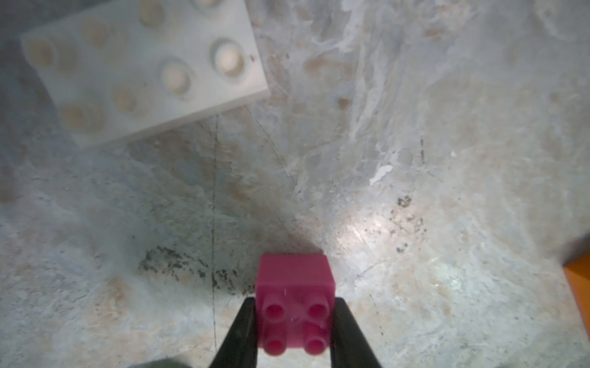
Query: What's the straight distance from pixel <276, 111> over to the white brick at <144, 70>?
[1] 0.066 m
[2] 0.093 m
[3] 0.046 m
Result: 3
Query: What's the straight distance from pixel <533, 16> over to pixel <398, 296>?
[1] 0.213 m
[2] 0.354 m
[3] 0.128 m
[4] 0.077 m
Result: 3
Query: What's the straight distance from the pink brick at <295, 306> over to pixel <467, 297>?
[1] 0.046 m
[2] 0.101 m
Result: 2
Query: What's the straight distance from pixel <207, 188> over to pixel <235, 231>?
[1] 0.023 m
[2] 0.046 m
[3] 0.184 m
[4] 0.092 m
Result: 1
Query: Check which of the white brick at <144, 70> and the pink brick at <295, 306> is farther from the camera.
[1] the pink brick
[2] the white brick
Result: 1
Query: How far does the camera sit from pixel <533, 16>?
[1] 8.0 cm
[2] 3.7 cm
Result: 1
